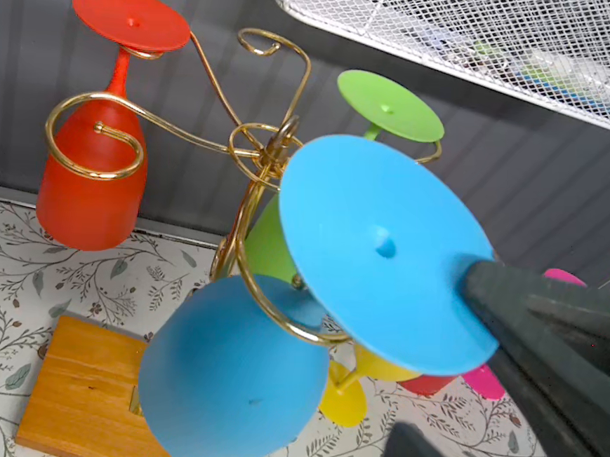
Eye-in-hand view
### Depth-wise, which is further back, the spot at x=441, y=79 or the spot at x=457, y=268?
the spot at x=441, y=79

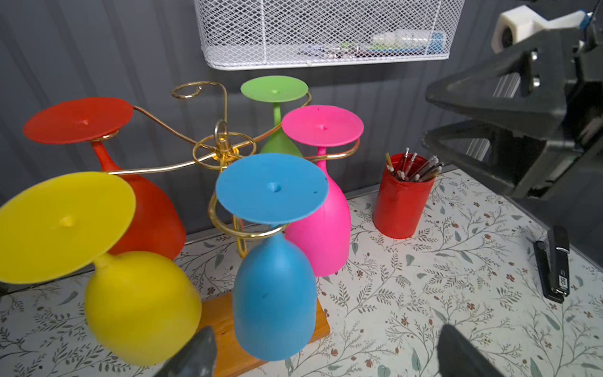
### Depth-wise, which is further back, the spot at x=384, y=246 or the spot at x=453, y=302?
the spot at x=384, y=246

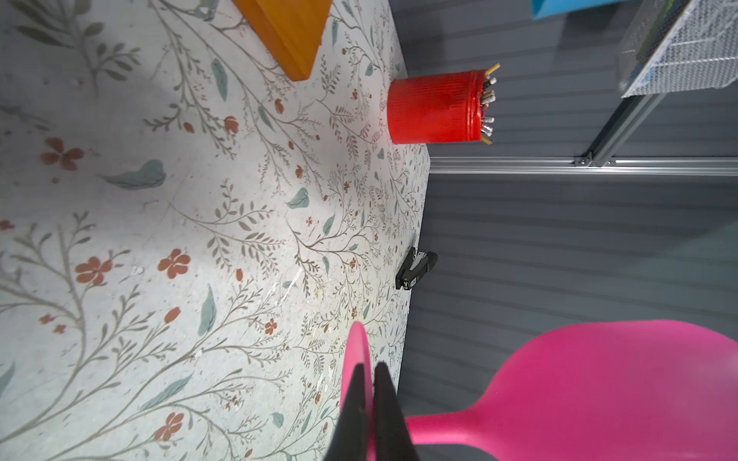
### Depth-wise, which is further back, the spot at x=459, y=247 or the spot at x=407, y=226?
the spot at x=459, y=247

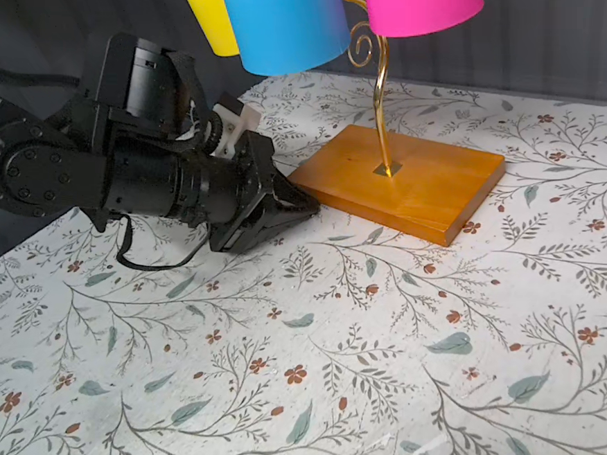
### Depth-wise, which is further back, the spot at x=582, y=357 or the spot at x=165, y=251?
the spot at x=165, y=251

